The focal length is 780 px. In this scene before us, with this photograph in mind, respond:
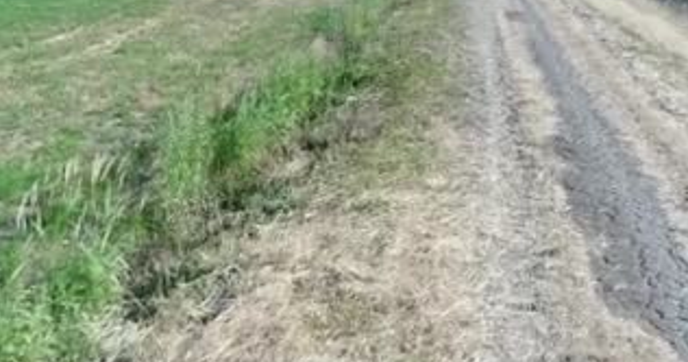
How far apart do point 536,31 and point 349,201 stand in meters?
12.2

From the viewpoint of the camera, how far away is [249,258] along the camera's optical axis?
20.5 ft

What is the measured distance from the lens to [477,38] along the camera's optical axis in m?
17.2

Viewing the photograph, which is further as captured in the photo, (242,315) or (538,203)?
(538,203)

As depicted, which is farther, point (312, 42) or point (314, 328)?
point (312, 42)

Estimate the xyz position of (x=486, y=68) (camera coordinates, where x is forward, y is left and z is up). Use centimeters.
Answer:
(1394, -260, 204)

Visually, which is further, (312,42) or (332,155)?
(312,42)

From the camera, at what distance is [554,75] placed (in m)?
13.4

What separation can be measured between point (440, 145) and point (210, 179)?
275 cm

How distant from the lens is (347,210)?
7280mm

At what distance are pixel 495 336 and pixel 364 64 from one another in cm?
1045

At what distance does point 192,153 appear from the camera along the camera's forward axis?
881cm

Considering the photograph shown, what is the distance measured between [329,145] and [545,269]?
4473 millimetres

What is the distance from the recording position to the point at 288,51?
18.0 meters

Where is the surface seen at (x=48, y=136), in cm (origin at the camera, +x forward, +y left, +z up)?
(1164, 423, 64)

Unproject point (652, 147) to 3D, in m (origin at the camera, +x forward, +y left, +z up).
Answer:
(9.02, -3.70, 0.41)

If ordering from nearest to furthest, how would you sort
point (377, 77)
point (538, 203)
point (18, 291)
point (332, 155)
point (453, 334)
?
point (453, 334), point (18, 291), point (538, 203), point (332, 155), point (377, 77)

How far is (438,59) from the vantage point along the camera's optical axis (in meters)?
14.8

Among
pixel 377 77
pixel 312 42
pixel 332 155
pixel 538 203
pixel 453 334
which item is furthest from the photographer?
pixel 312 42

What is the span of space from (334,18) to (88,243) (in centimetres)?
1536

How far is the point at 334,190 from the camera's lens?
7880 mm

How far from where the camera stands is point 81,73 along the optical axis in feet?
52.8

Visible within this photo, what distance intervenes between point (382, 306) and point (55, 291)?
2356mm
